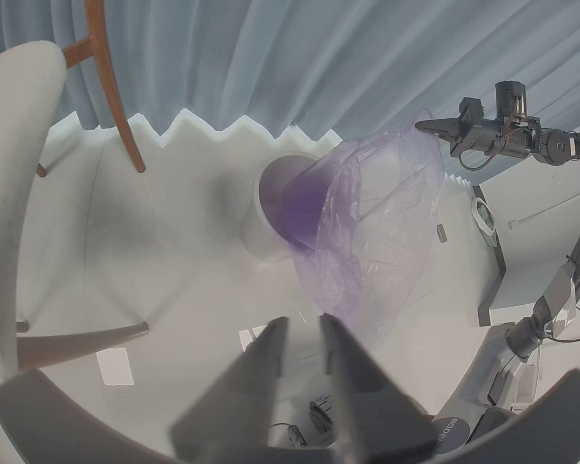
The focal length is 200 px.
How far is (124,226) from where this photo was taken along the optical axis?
0.410 metres

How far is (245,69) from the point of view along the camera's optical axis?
1.314 feet

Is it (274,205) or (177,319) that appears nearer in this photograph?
(177,319)

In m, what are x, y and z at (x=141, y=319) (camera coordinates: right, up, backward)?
(-0.339, -0.204, -0.371)

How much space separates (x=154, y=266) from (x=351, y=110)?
0.812m

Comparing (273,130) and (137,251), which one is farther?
(273,130)

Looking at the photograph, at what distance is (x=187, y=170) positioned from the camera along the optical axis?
525 millimetres

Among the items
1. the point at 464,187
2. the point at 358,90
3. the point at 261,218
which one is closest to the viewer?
the point at 261,218

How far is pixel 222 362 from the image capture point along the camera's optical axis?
1.370 feet

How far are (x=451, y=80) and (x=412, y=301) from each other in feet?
3.041

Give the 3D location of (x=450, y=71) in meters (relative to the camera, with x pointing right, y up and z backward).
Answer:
(0.574, 0.565, -0.434)

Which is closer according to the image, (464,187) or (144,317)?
(144,317)

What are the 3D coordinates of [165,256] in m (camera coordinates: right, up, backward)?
(-0.308, -0.064, -0.443)

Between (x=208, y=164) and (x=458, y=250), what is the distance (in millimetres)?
1560

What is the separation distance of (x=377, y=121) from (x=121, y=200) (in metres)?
0.879

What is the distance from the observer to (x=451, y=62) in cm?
35.7

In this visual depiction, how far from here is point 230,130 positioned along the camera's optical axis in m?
0.618

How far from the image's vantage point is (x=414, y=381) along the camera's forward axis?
65.6 cm

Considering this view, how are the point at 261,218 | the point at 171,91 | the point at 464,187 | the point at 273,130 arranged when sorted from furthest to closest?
the point at 464,187
the point at 273,130
the point at 171,91
the point at 261,218

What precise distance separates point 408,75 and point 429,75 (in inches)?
2.75

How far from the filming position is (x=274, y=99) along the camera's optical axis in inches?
20.19

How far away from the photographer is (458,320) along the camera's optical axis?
0.907 meters

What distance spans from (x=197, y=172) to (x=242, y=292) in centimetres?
36.3
